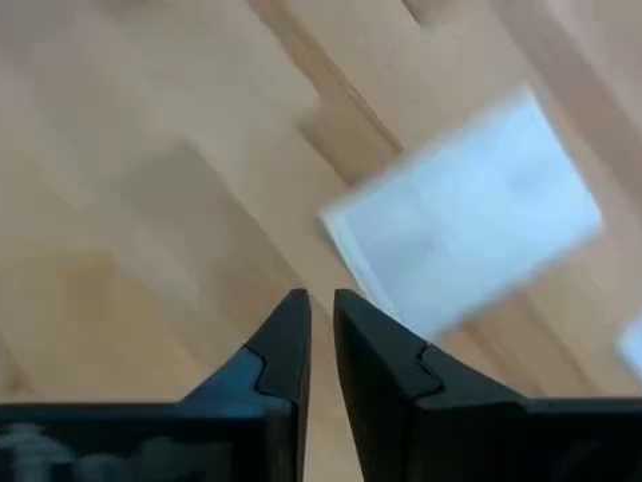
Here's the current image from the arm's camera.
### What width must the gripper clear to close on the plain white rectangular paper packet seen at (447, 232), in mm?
That'd be about 55 mm.

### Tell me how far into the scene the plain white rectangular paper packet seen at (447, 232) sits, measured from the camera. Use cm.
14.5 cm.

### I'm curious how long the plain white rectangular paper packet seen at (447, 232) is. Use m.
Somewhere around 0.084 m.

